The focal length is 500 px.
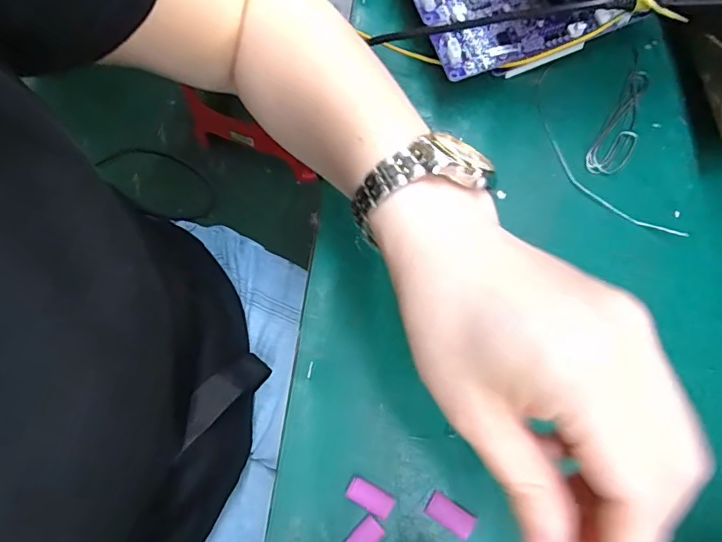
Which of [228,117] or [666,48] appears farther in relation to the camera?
[228,117]

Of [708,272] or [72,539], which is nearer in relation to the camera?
[72,539]

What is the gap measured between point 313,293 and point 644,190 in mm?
221

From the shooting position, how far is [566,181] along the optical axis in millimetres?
326

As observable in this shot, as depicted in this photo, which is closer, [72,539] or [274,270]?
[72,539]

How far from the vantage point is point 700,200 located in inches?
12.43

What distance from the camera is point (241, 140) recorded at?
112.1cm

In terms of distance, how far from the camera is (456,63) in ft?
1.046

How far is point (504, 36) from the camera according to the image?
323 mm

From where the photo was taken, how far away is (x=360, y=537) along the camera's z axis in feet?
0.843

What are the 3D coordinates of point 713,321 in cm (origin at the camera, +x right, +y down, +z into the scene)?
(21.0, 3.0, 29.5)

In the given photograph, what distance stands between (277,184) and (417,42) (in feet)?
3.087

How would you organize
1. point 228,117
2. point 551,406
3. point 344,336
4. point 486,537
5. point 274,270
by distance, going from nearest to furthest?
point 551,406 → point 486,537 → point 344,336 → point 274,270 → point 228,117

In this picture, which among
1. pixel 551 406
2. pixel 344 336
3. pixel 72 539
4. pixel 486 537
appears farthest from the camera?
pixel 344 336

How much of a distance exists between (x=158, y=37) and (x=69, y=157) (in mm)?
107

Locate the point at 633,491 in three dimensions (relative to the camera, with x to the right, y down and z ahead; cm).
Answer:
(7.6, 6.2, 13.8)

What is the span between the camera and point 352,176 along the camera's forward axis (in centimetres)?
21.1

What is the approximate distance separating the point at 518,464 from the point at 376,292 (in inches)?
6.27

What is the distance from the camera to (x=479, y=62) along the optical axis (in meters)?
0.321

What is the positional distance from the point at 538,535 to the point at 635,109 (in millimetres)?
292

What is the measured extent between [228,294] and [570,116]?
301 millimetres

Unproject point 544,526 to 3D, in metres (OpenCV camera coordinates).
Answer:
(0.060, 0.084, 0.162)

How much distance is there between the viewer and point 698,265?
30.1 centimetres
